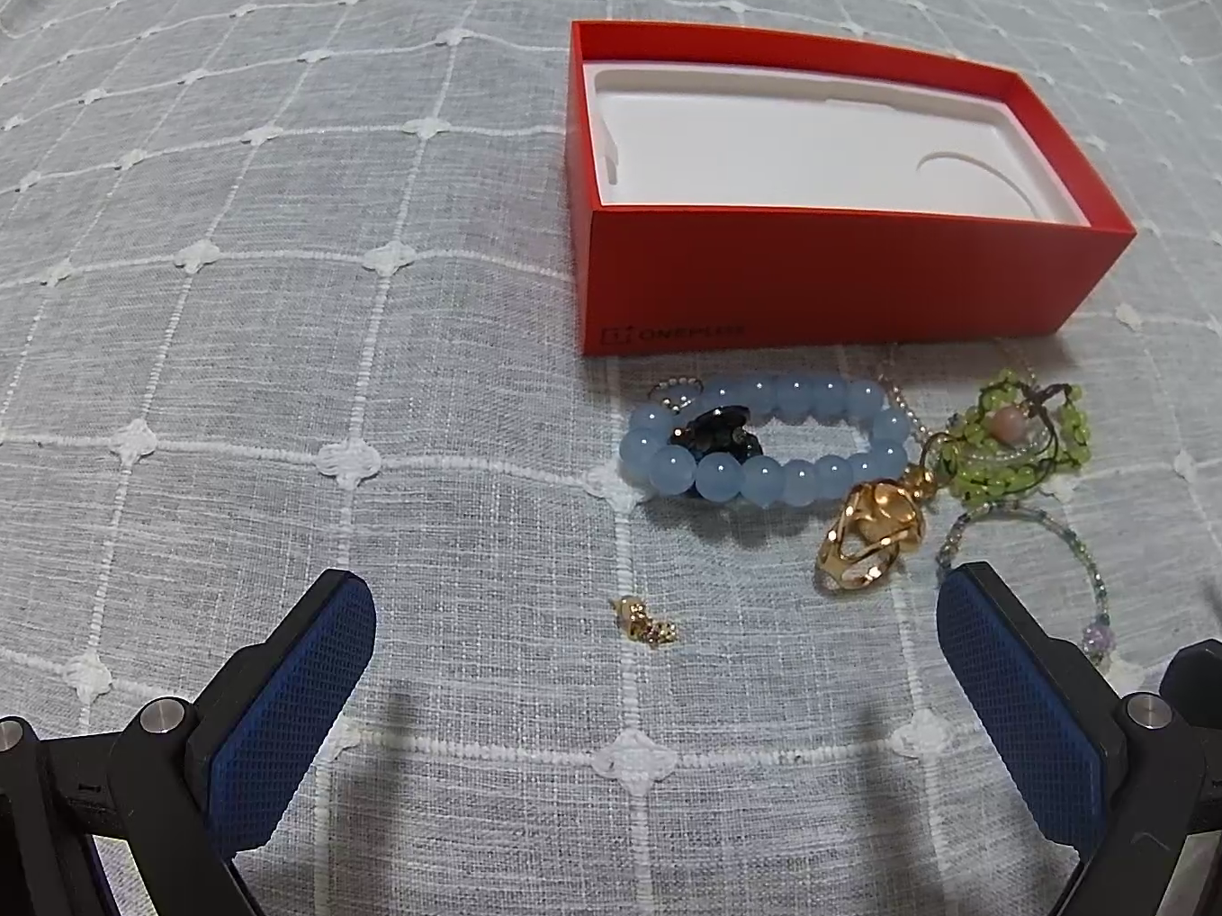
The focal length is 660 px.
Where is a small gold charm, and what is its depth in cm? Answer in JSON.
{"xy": [644, 621], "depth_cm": 14.6}
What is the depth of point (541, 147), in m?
0.23
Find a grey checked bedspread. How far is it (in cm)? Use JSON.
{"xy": [301, 214], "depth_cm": 20.2}
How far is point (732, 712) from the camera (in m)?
0.14
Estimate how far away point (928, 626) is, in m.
0.15
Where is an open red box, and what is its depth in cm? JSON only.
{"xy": [840, 291], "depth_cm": 18.2}
